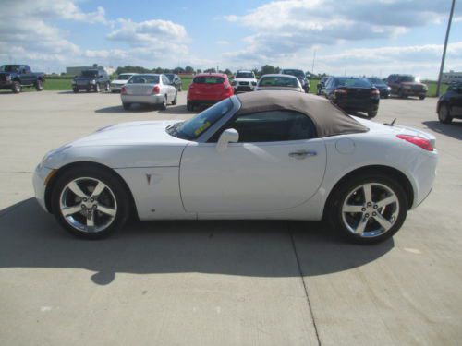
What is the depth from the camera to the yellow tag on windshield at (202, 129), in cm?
358.2
